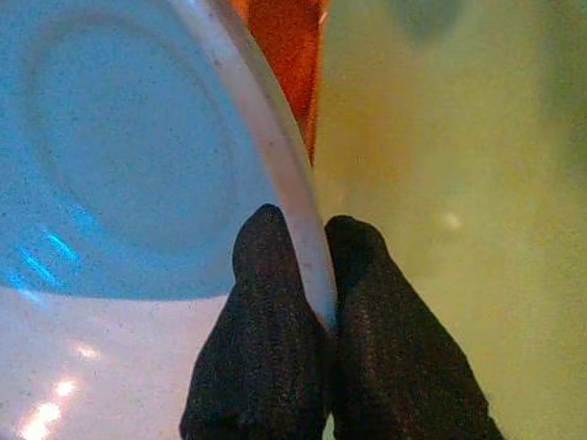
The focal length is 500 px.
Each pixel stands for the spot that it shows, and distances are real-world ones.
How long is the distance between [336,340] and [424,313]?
0.042 ft

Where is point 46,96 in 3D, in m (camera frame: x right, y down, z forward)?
(-0.071, -0.035, 0.141)

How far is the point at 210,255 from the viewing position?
0.481 ft

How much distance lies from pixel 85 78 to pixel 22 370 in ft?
0.367

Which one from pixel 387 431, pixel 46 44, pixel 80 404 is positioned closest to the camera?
pixel 387 431

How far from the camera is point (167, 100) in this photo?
123mm

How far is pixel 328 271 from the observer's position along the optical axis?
7.1 cm

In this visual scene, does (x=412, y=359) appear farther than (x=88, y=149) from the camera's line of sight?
No

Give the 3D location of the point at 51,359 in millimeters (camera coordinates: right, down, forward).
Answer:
(-88, 50, 181)

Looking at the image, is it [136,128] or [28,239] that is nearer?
[136,128]

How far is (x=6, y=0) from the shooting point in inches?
4.68

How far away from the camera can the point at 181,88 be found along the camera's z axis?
0.119m

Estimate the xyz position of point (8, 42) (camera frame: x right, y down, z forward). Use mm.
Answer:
(-76, -47, 130)

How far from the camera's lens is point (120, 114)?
134 mm

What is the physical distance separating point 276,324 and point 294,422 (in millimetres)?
12

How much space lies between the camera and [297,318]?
0.224ft

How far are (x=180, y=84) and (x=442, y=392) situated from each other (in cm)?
8.9

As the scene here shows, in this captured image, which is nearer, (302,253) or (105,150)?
(302,253)

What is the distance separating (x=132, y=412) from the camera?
0.167 meters

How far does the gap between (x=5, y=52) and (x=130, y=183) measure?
0.048m

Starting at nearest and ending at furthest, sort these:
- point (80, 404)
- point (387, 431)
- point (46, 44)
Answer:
point (387, 431) < point (46, 44) < point (80, 404)

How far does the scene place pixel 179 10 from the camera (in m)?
0.060
